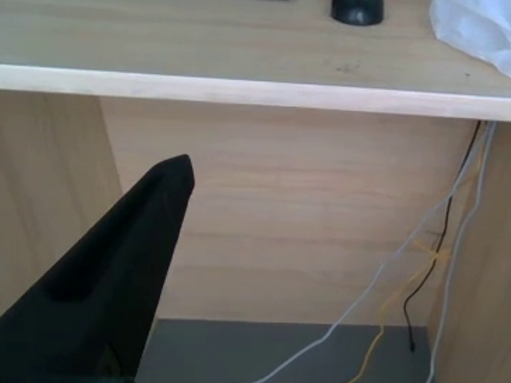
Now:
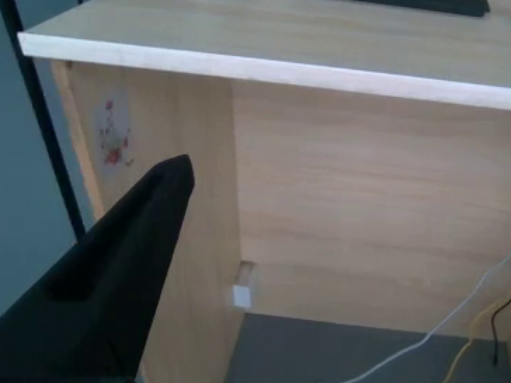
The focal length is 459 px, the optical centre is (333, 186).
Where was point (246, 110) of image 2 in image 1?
[112, 107]
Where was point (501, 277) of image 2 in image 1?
[406, 264]
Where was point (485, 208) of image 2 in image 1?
[378, 196]
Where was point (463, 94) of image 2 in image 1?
[204, 83]
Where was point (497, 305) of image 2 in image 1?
[407, 292]
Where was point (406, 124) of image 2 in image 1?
[282, 114]
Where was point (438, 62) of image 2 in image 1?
[192, 49]
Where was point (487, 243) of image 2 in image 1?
[387, 231]
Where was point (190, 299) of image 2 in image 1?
hidden
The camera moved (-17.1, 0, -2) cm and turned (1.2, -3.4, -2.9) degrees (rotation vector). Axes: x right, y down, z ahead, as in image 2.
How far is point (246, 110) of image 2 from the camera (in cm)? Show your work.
Same point in image 1: (112, 107)
Lens distortion: small
Corrected for the turn = (112, 107) rotated by (-1.2, 3.4, 2.9) degrees = (149, 109)
Disparity in x = 149 − 246 = -97 px
Pixels from centre = 149 − 333 = -184 px
Depth = (focal length × move right − pixels from centre × move ahead) / disparity = (459 × (-17.1) − (-184) × (-2)) / (-97) = (-7848.9 − 368) / (-97) = -8216.9 / (-97) = 84.7 cm
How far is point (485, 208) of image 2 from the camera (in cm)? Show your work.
Same point in image 1: (378, 196)
Lens distortion: small
Corrected for the turn = (378, 196) rotated by (-1.2, 3.4, 2.9) degrees = (405, 209)
Disparity in x = 405 − 485 = -80 px
Pixels from centre = 405 − 333 = 72 px
Depth = (focal length × move right − pixels from centre × move ahead) / disparity = (459 × (-17.1) − 72 × (-2)) / (-80) = (-7848.9 − (-144)) / (-80) = -7704.9 / (-80) = 96.3 cm
